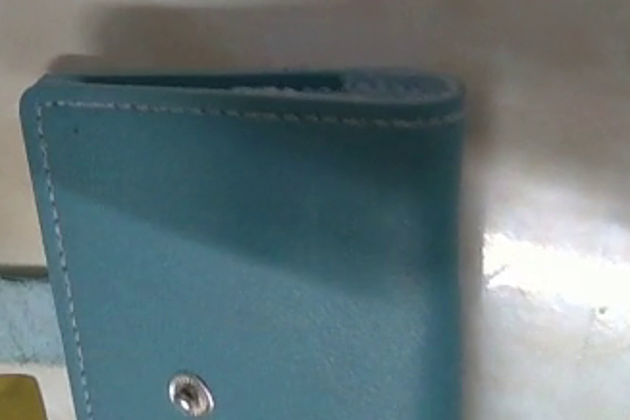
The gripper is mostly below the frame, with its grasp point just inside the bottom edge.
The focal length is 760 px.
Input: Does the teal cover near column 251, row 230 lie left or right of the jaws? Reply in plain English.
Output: For the teal cover, it's left.
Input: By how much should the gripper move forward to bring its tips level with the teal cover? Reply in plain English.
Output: 2.6 centimeters ahead.
